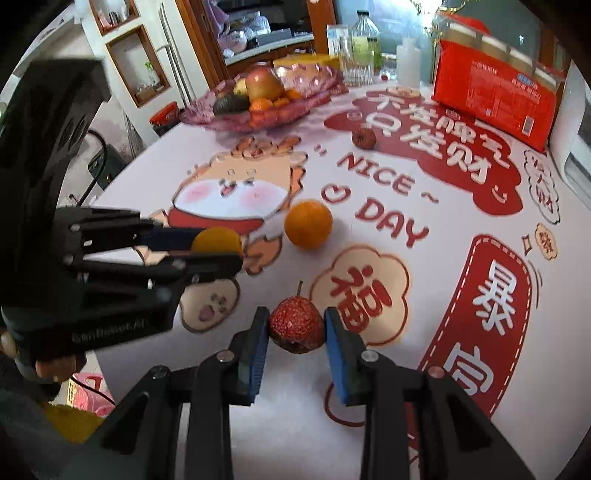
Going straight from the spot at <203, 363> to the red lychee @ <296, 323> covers 4.7 centimetres.
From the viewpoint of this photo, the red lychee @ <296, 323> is 10.2 centimetres away.
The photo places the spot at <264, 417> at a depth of 13.5 centimetres.
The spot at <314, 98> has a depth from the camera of 23.4 centimetres.
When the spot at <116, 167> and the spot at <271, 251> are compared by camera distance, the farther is the spot at <116, 167>.
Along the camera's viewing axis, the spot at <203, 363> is 7.1 centimetres out.
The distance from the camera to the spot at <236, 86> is 31.6 centimetres.
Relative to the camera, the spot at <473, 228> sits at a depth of 17.9 centimetres.
